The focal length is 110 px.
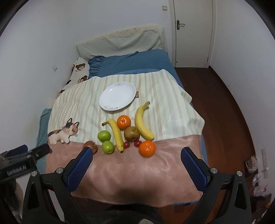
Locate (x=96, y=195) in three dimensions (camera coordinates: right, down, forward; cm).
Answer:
(-17.7, 34.8, 35.6)

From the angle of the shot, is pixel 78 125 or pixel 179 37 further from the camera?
pixel 179 37

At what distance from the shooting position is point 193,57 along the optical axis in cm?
162.9

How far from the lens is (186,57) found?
165.1 centimetres

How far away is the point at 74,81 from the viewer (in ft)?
4.108

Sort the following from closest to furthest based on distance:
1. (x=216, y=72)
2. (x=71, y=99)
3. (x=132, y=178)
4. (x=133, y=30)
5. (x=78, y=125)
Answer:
1. (x=132, y=178)
2. (x=78, y=125)
3. (x=71, y=99)
4. (x=133, y=30)
5. (x=216, y=72)

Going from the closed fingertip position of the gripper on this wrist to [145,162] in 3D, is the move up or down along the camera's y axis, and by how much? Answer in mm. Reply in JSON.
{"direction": "down", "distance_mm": 137}

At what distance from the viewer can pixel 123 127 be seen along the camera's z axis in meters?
0.453

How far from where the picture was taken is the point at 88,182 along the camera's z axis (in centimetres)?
36.7

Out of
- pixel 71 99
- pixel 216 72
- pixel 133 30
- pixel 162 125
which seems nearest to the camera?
pixel 162 125

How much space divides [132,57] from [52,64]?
3.805 ft

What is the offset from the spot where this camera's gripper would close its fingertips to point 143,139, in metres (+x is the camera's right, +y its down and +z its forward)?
(0.026, 0.056, 0.303)

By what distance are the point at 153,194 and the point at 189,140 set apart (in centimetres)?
25.5

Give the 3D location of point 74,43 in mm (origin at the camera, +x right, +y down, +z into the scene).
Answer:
(-1085, -1269, 1284)

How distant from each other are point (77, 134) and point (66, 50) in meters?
1.528

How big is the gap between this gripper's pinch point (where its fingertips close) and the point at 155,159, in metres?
0.286

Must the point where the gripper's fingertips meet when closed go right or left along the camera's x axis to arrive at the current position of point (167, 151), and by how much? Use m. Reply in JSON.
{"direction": "right", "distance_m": 0.117}

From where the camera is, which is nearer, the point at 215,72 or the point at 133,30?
the point at 133,30

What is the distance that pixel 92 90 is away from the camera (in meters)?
0.619

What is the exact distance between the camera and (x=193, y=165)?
86 mm

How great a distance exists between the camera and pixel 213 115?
1.202 metres

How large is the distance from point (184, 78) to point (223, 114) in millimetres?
919

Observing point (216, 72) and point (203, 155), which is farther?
point (216, 72)

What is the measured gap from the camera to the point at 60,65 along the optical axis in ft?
3.603

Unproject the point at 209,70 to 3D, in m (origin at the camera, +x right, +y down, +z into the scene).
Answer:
(1.597, -1.027, 1.764)

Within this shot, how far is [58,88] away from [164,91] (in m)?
1.367

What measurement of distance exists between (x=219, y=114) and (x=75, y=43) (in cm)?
260.0
